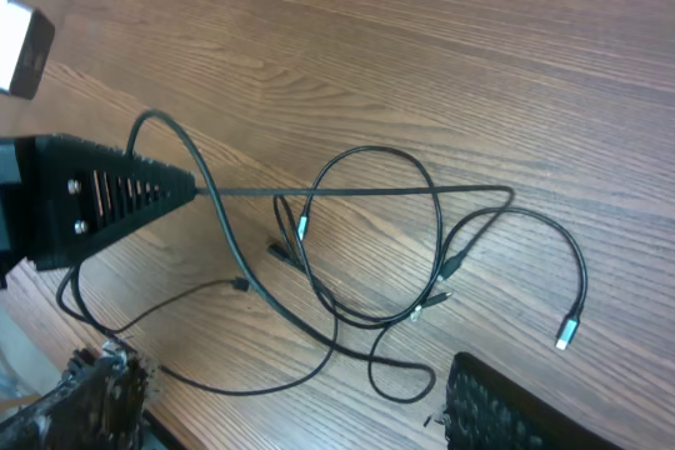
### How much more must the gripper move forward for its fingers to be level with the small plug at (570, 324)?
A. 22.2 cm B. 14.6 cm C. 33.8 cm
A

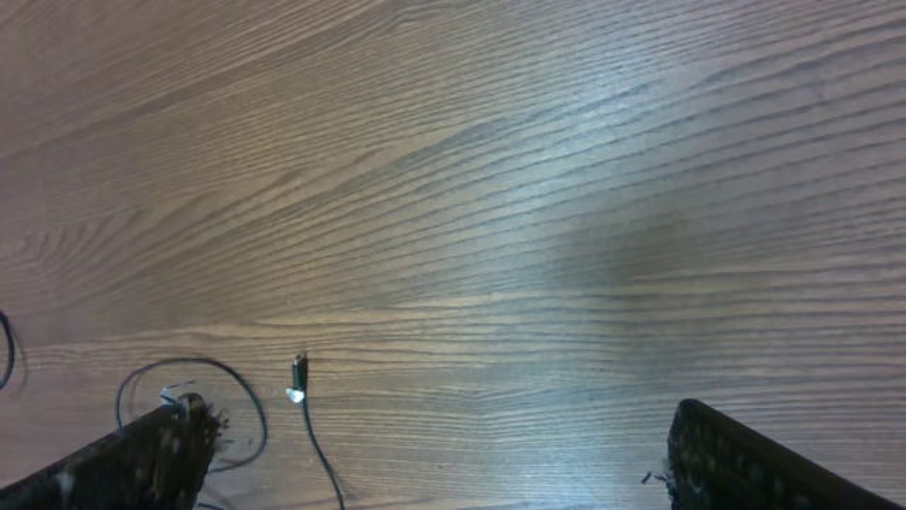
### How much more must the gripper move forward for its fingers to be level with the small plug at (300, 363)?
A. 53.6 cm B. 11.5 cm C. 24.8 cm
C

